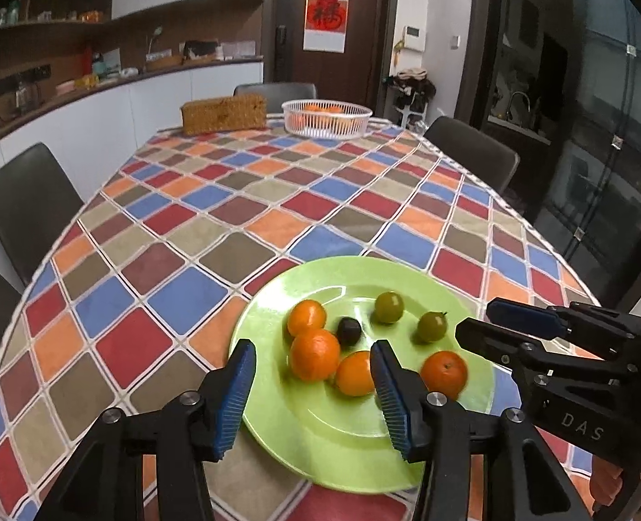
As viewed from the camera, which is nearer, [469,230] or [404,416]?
[404,416]

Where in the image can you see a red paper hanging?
(326,12)

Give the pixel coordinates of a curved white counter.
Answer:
[89,117]

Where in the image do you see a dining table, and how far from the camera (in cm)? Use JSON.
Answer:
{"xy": [207, 221], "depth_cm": 35.7}

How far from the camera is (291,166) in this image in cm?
52.1

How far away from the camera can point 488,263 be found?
0.337 metres

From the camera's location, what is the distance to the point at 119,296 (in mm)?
244

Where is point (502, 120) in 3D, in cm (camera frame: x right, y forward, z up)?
(140.8, 162.8, 110.1)

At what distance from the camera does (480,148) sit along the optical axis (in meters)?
0.605

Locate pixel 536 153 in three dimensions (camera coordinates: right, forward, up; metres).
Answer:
(1.921, 1.792, 0.984)

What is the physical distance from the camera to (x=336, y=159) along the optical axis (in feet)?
1.858

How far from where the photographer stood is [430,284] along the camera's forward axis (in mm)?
267

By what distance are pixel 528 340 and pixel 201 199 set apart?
43.7 centimetres

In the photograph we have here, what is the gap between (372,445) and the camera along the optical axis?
15.6 cm

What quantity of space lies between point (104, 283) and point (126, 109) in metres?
1.654

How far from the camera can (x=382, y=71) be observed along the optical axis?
5.913 feet

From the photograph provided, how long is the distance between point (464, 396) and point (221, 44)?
2.135 meters

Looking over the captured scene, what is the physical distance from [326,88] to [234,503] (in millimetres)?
2436

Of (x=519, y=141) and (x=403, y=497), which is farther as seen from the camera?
(x=519, y=141)

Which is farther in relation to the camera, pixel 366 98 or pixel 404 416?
pixel 366 98
